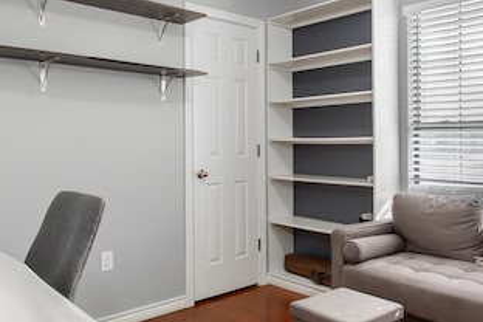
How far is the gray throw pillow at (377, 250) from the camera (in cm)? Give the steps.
Edges: (342, 254), (403, 241)
Actual size ≈ 37.7 cm
Size in pixels = sqrt((403 - 342)^2 + (254 - 241)^2) = 62 px
Focal length ≈ 470 px
Depth = focal length * actual size / size in pixels = 470 * 37.7 / 62 = 285.8 cm
